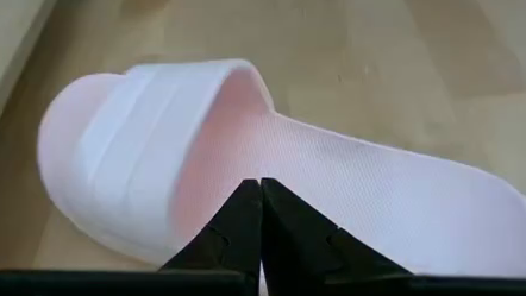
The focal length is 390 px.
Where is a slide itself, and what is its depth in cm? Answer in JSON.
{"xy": [162, 132], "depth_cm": 16.8}
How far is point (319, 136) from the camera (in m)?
0.200
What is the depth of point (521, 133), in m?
0.203
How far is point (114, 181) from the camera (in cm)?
16.6
